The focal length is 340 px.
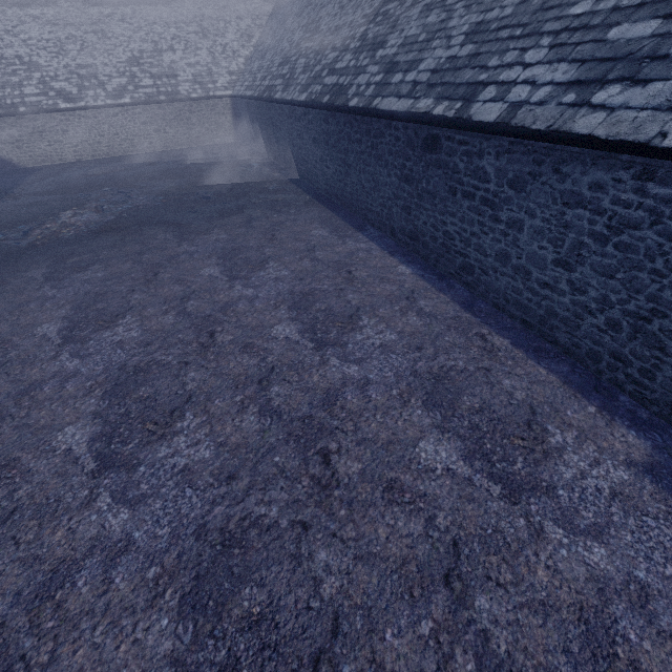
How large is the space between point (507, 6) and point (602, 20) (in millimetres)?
2233

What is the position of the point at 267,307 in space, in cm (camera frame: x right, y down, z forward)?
(-137, -58, 671)

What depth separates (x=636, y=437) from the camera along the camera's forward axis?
3973mm

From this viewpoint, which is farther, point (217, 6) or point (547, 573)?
point (217, 6)

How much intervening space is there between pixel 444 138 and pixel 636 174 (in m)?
3.38

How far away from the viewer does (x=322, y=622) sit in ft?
9.18

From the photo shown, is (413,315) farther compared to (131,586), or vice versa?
(413,315)

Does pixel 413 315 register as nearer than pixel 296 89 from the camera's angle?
Yes

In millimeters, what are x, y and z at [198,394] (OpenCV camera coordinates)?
(-2012, 856, 4934)

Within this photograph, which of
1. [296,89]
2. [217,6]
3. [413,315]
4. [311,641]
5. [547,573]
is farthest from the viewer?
[217,6]

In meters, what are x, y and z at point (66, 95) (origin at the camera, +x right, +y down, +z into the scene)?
(-16.76, -14.99, 20.91)

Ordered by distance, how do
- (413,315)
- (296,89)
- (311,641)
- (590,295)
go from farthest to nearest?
(296,89)
(413,315)
(590,295)
(311,641)

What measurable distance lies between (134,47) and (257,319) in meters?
27.9

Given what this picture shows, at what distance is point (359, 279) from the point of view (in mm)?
7375

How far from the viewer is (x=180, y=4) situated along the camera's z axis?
24.2 m

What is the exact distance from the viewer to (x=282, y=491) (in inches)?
146

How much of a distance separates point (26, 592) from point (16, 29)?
3314 cm

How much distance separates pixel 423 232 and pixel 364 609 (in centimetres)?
688

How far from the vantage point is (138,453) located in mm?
4199

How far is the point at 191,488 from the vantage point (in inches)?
149

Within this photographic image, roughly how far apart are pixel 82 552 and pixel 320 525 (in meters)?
2.37

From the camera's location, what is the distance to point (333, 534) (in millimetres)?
3324

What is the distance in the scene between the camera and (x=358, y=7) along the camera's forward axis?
11.9 metres
